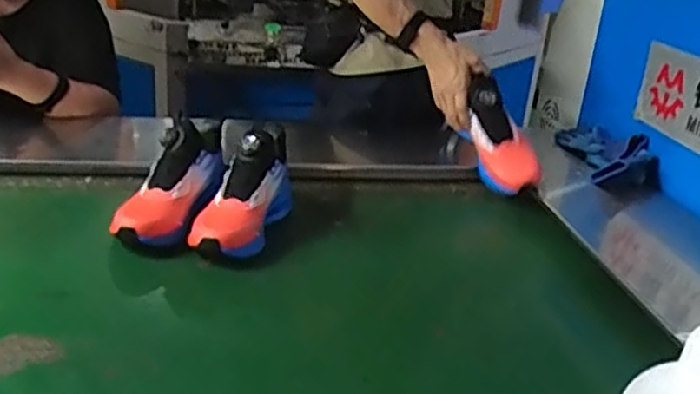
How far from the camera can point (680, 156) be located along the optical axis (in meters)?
1.12

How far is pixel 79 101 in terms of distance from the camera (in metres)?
1.25

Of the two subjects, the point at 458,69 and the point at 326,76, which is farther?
the point at 326,76

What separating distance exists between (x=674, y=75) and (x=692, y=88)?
0.185 feet

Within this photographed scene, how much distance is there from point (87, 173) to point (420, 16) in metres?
0.59

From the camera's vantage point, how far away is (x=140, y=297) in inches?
32.83

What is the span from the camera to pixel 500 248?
3.707 feet

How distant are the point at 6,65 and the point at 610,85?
1098 millimetres

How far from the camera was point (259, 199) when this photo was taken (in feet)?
3.09

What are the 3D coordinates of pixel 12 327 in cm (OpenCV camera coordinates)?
(-36.1, 14.0, 73.7)

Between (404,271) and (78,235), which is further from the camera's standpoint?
(404,271)

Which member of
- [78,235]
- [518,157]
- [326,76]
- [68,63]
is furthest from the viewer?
[326,76]

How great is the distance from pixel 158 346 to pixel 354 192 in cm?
50.3

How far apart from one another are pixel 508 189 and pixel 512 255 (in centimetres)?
11.0

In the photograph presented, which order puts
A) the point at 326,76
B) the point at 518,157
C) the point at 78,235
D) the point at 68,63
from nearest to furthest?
the point at 78,235 → the point at 518,157 → the point at 68,63 → the point at 326,76

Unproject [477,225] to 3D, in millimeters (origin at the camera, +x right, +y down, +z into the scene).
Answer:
(211, 47, 1145)

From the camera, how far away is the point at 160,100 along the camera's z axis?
6.237 feet

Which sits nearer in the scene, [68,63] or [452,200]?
[452,200]

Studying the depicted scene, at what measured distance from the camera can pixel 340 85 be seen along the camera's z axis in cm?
147.6

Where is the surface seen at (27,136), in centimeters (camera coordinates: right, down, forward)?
(-56.0, -10.5, 119.7)

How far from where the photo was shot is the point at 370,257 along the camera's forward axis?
3.382ft

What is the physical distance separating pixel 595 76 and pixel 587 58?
61 millimetres

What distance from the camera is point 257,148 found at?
3.080 ft
